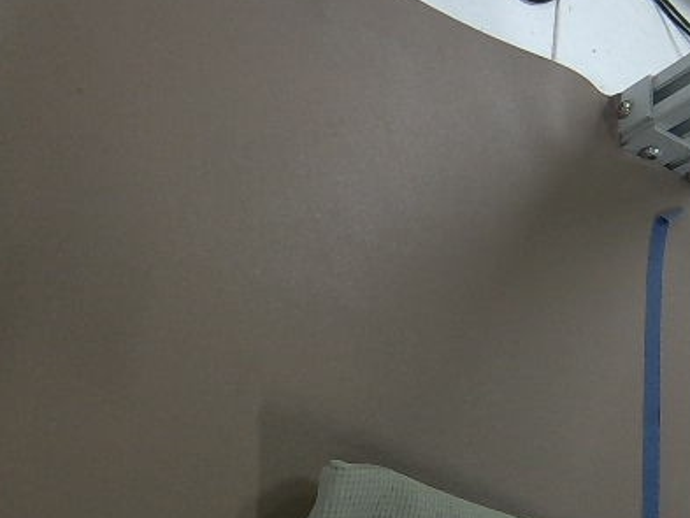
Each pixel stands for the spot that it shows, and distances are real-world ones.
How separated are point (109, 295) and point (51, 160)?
5.1cm

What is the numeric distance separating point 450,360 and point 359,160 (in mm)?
91

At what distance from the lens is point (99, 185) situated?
0.287 m

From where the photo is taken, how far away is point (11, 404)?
251mm

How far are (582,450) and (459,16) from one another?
1.056 ft

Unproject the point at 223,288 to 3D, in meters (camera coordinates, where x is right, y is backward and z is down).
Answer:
(-0.044, -0.296, 0.011)

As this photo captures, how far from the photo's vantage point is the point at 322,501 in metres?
0.269

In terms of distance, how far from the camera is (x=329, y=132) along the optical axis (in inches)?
13.34

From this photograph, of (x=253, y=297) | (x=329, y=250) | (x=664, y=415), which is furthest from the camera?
(x=664, y=415)

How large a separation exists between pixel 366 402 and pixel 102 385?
0.318ft

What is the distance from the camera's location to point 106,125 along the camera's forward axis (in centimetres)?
29.5

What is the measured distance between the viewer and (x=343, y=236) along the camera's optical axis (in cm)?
32.6

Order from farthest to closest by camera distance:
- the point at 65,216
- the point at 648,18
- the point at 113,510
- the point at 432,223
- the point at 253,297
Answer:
the point at 648,18 → the point at 432,223 → the point at 253,297 → the point at 65,216 → the point at 113,510

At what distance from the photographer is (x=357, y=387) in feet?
1.010

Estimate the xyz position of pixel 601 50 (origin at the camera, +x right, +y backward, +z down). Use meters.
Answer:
(0.192, -0.610, -0.156)

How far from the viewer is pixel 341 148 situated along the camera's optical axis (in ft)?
1.113

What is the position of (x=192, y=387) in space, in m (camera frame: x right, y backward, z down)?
(-0.052, -0.279, 0.044)

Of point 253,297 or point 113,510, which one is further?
point 253,297

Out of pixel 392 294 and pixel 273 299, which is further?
pixel 392 294

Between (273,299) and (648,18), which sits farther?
(648,18)

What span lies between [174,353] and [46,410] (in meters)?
0.045

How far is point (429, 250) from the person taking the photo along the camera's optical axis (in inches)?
13.52
